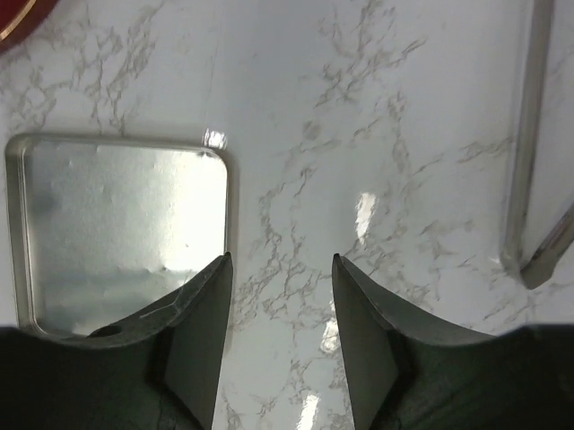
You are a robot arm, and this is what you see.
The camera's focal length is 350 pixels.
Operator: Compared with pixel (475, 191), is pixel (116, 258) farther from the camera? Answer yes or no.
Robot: yes
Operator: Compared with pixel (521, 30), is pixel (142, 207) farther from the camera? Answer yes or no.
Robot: yes
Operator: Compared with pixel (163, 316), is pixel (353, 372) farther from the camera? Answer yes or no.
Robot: yes
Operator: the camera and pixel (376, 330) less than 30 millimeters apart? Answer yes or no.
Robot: no
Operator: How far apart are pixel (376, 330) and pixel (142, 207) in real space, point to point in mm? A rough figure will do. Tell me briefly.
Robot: That's roughly 248 millimeters.
